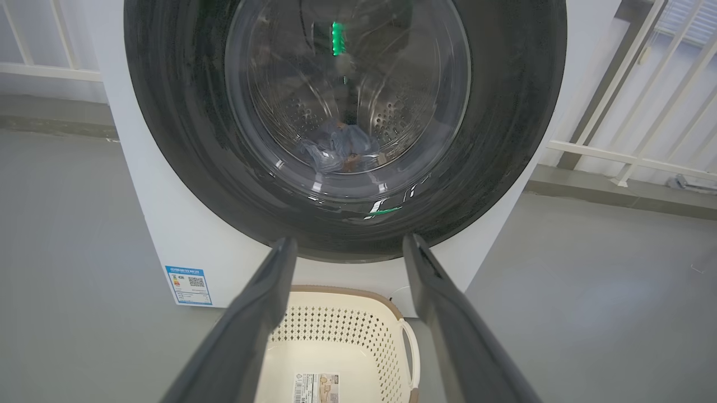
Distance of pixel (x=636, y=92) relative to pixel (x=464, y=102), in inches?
56.6
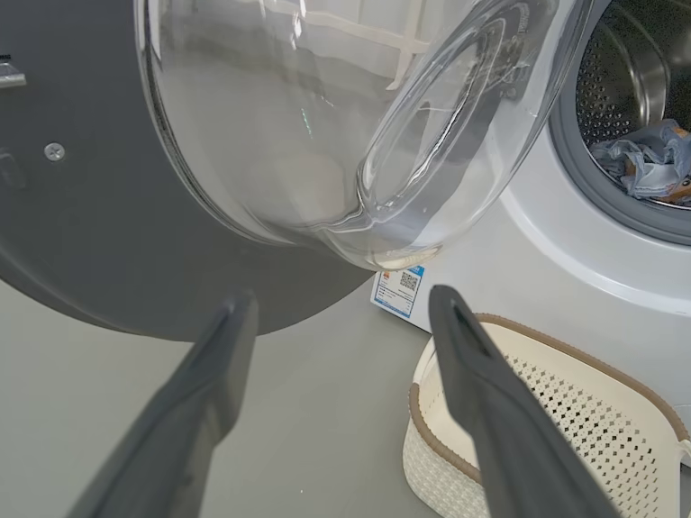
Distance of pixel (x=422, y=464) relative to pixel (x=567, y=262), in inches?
11.4
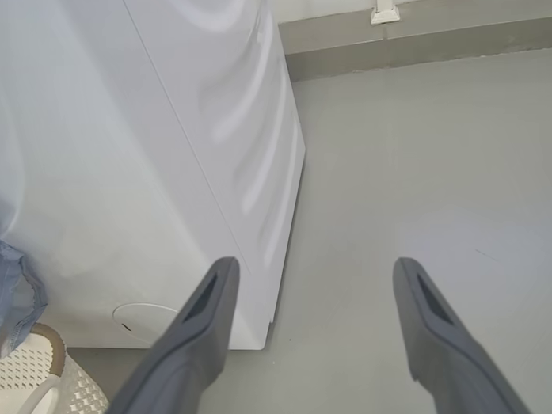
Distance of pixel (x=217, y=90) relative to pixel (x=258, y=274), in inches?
7.9
